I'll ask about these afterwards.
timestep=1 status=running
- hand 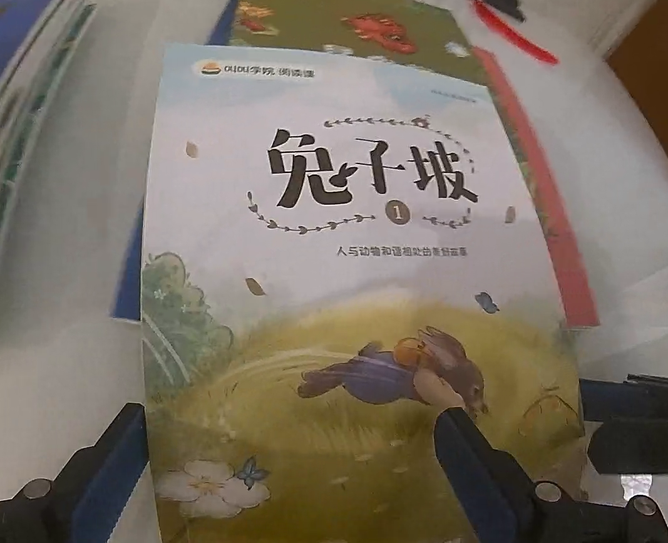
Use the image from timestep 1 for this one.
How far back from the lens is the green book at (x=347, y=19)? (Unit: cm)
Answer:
20.1 cm
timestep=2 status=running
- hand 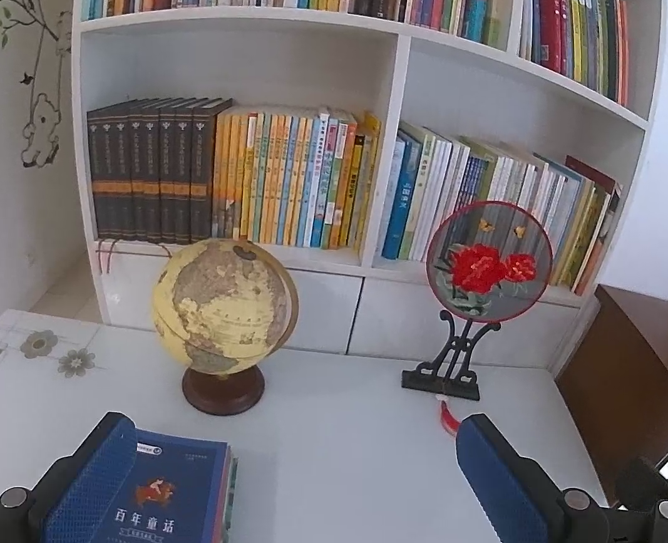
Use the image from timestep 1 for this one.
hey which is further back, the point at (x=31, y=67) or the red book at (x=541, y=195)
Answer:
the red book at (x=541, y=195)
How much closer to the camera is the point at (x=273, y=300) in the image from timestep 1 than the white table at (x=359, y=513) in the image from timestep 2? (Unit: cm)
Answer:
32.7 cm
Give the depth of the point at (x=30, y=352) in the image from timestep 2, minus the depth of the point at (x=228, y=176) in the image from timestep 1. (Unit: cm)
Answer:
43.7 cm
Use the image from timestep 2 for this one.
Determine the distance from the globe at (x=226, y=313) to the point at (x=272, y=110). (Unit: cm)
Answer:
36.3 cm
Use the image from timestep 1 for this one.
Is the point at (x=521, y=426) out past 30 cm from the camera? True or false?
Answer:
false
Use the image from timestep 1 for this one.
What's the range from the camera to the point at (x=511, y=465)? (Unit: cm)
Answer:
7.5 cm
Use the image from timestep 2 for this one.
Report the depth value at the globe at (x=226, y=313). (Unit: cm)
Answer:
44.4 cm
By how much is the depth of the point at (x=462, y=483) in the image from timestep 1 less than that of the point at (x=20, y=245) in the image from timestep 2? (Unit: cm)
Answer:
144.6 cm
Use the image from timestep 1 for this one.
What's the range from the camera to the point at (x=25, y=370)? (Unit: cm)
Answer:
9.4 cm
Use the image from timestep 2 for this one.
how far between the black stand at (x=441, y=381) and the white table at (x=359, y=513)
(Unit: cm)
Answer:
30.5 cm
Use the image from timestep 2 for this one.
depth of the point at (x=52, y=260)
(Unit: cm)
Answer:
186.5 cm
